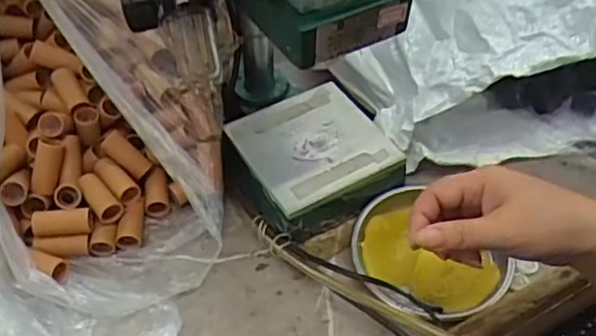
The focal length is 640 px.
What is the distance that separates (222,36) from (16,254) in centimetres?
25.8

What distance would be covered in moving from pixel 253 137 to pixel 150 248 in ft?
0.44

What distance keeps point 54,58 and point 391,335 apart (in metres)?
0.41

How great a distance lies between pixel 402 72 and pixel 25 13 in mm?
389

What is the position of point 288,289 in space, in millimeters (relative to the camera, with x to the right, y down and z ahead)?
(-8, 100, 523)

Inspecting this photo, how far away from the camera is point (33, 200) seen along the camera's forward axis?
0.54 meters

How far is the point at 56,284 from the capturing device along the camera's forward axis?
1.607 feet

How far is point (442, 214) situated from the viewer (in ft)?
1.41

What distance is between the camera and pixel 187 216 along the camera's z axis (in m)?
0.57

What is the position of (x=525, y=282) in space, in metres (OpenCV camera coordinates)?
(0.184, 0.092, 0.516)

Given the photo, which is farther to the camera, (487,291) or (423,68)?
(423,68)

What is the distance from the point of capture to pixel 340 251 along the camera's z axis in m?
0.55

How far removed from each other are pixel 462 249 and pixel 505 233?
28 mm

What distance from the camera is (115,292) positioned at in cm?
51.2

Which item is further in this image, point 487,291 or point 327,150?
point 327,150

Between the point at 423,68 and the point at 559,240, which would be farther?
the point at 423,68

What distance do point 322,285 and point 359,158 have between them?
0.376ft

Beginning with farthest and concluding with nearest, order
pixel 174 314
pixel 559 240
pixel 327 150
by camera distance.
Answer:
pixel 327 150 → pixel 174 314 → pixel 559 240

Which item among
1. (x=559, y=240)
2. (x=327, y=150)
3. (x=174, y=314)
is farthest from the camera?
(x=327, y=150)

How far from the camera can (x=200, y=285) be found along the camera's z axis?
1.714ft

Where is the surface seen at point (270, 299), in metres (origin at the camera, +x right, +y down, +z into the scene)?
(-0.023, 0.107, 0.519)

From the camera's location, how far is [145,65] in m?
0.60

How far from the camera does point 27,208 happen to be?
54.3 centimetres
